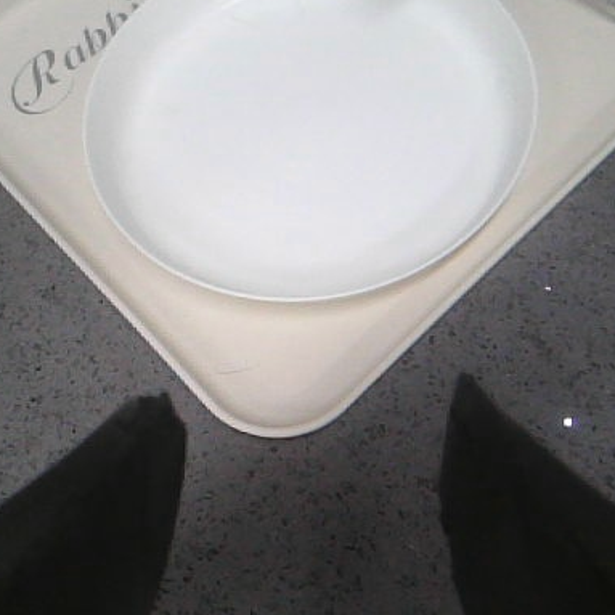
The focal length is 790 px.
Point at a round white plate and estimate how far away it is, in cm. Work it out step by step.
Location: (309, 119)
Endpoints: (85, 117), (533, 117)
Size in the image = 533 − 85 = 448 px
True size ≈ 18.5 cm
Depth = focal length × true size ÷ size in the image = 790 × 18.5 ÷ 448 = 32.6 cm
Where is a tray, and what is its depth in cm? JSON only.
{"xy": [276, 368], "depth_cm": 29.1}
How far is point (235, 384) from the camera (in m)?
0.290
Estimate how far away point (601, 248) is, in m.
0.300
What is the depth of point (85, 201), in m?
0.334
